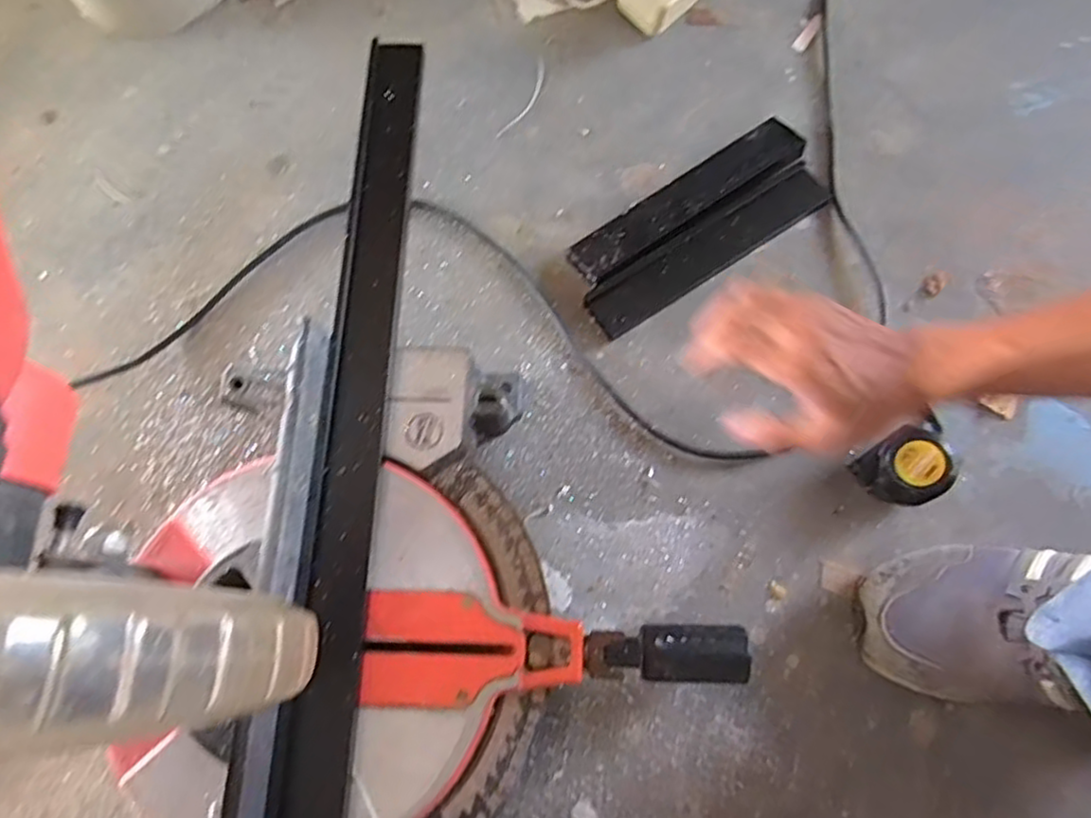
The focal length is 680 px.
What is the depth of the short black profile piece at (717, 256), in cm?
61.8
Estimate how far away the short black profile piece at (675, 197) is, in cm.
63.2
